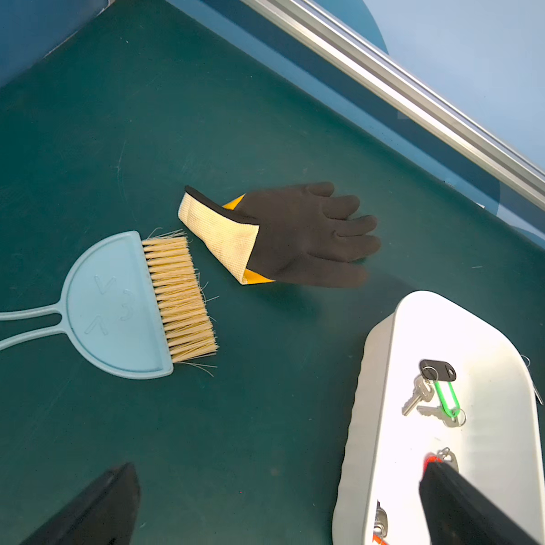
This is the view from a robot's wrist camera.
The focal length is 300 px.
If a pointer landed on the blue brush at 128,306 when it was meant for the black glove at 311,236, which direction would correct it, right or left?
=> right
In a swap of the blue brush at 128,306 and the black glove at 311,236, is the blue brush at 128,306's trip across the image toward the right or left?
=> right
